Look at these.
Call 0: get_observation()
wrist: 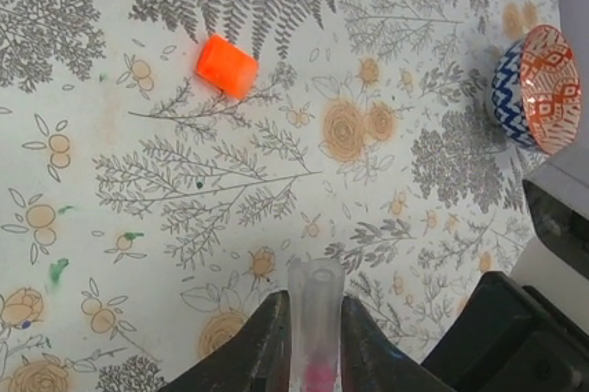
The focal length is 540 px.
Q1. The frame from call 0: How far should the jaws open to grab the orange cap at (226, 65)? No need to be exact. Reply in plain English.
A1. roughly 4 centimetres

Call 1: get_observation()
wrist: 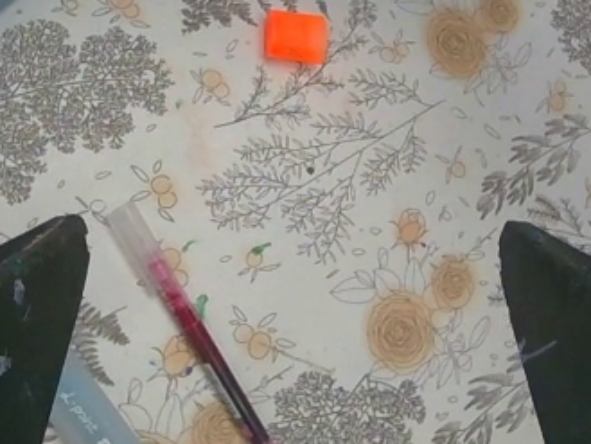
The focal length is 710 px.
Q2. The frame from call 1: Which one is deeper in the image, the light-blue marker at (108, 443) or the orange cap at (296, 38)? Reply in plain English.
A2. The orange cap is further away.

